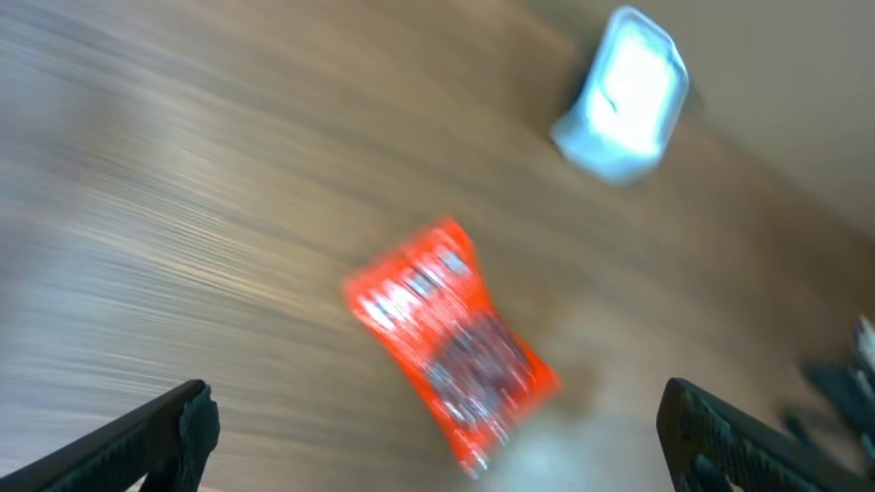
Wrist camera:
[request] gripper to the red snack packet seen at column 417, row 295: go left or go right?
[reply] Left.
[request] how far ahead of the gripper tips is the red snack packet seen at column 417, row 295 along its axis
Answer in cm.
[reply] 22 cm.
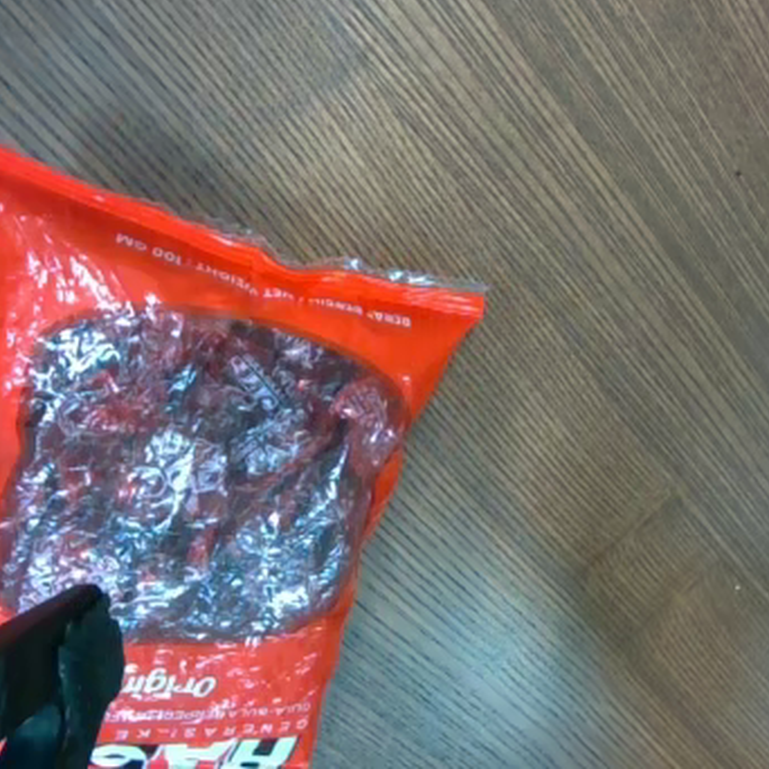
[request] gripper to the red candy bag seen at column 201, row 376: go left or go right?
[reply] Left.
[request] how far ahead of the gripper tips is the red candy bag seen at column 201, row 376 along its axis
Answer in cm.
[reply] 6 cm.
